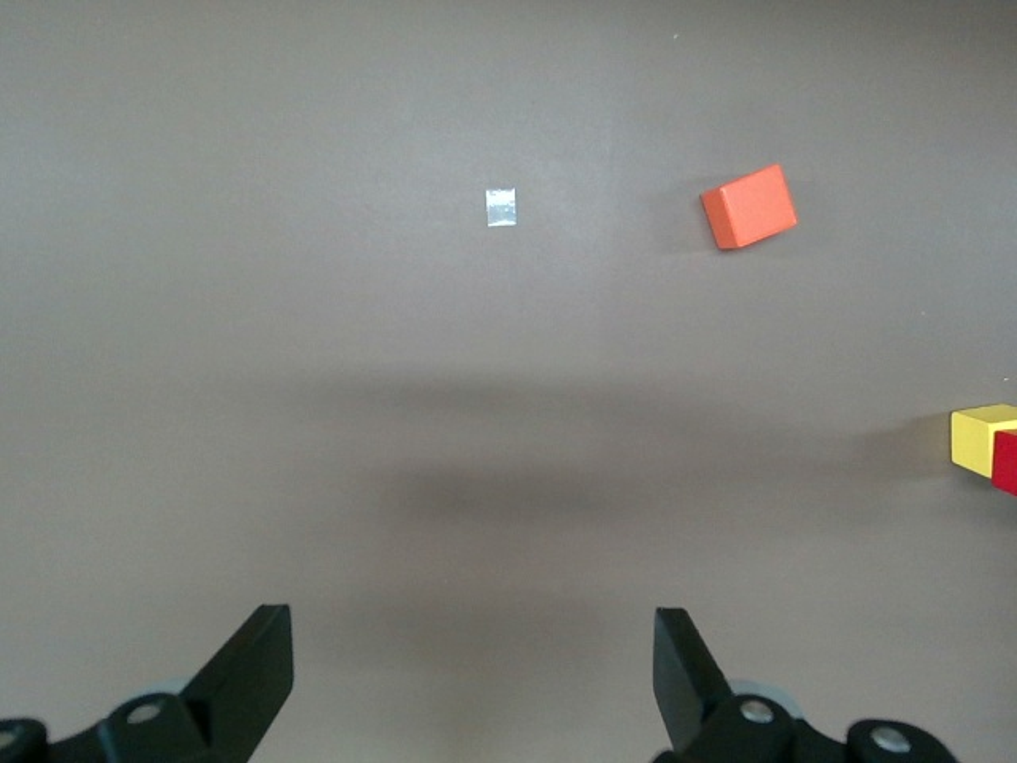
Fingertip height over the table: 38.5 centimetres
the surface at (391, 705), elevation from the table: 0.0 centimetres
